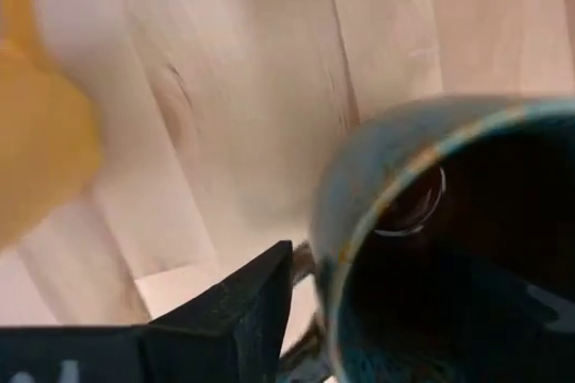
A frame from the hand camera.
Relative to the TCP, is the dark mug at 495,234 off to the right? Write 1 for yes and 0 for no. 1
